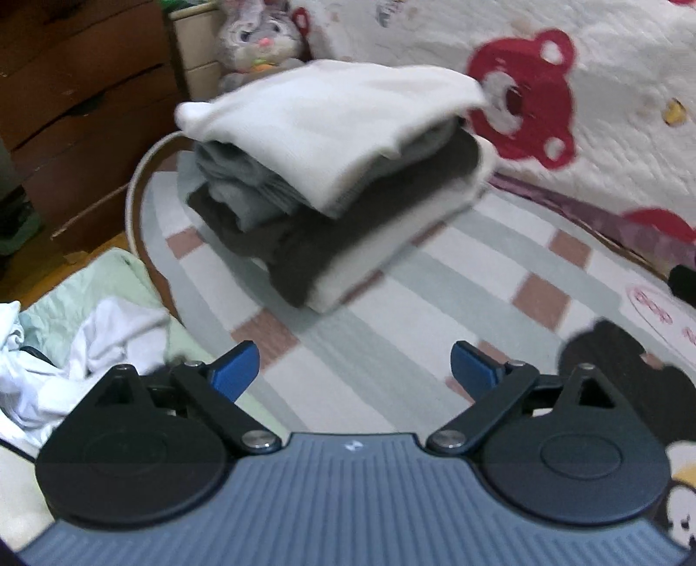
| the point at (483,64) camera depth | 44.4 centimeters |
| estimated depth of the striped table near (435,305) | 34.5 centimeters |
| more distant: the point at (316,86) or the point at (178,173) | the point at (178,173) |
| the point at (138,112) vs the point at (353,298) farther | the point at (138,112) |
| the striped table near (435,305) to the point at (316,86) dist | 25.7 centimeters |
